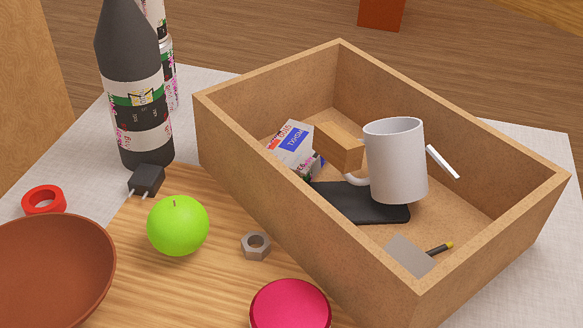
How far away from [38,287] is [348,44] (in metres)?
0.523

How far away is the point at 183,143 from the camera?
0.770 metres

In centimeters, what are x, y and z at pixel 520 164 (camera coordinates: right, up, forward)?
(27.0, 0.0, 60.5)

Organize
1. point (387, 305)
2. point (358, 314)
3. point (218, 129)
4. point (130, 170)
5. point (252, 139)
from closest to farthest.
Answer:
point (387, 305), point (358, 314), point (252, 139), point (218, 129), point (130, 170)

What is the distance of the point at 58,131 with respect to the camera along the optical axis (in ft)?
3.523

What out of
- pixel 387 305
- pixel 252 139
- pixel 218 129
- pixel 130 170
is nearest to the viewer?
pixel 387 305

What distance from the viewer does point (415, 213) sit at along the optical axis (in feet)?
2.222

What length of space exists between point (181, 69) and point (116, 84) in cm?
31.1

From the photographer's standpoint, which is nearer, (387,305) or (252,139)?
(387,305)

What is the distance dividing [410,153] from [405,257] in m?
0.134

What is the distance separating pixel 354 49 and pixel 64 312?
1.692 feet

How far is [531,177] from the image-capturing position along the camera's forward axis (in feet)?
1.968

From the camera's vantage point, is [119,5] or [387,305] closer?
[387,305]

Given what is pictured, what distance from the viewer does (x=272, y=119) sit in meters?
0.768

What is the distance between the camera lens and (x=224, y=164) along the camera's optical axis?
0.665 meters

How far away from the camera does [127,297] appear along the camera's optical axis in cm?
56.9

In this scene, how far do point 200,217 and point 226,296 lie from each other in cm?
9.4

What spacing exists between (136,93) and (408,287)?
1.296 feet

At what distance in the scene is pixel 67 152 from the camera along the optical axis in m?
0.744

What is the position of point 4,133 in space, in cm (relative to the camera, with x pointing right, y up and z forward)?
(-51.7, 5.5, 92.4)

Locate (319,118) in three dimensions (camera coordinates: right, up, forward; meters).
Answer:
(0.044, 0.074, 0.824)

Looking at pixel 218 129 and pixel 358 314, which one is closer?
pixel 358 314

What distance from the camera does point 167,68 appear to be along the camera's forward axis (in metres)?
0.772
